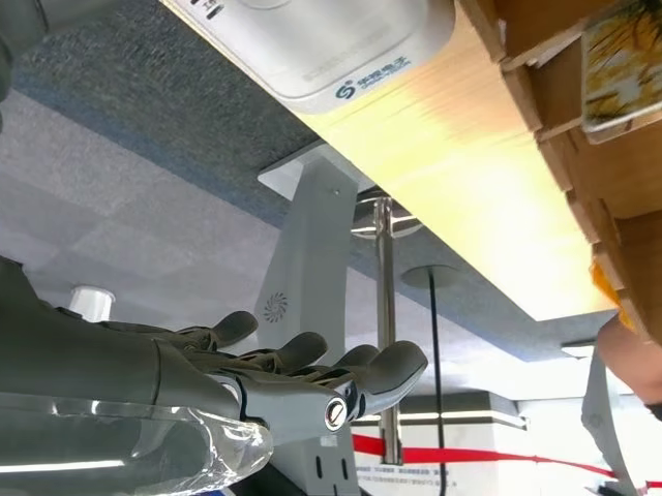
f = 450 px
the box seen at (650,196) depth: 7.9 in
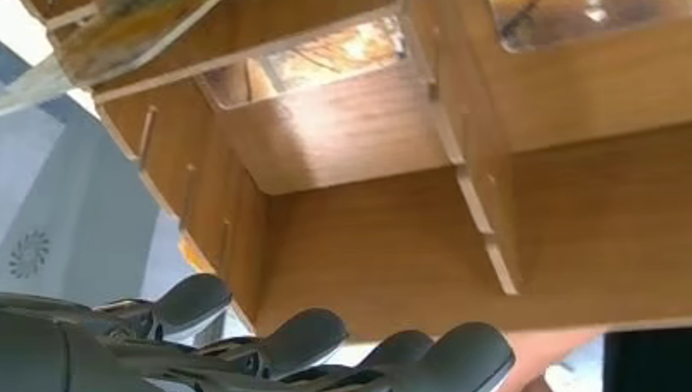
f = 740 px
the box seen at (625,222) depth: 9.1 in
